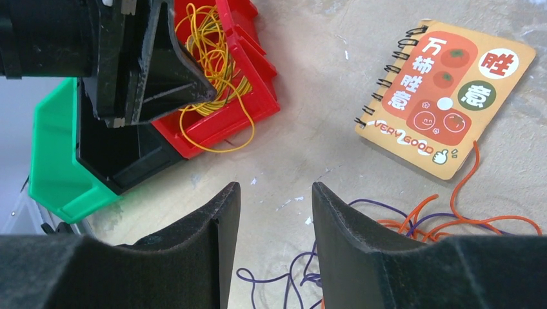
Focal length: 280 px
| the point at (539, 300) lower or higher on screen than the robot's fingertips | lower |
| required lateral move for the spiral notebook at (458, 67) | right |
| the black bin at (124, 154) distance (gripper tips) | 298 mm |
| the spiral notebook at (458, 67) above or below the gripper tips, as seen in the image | above |
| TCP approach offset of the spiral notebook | 95 mm |
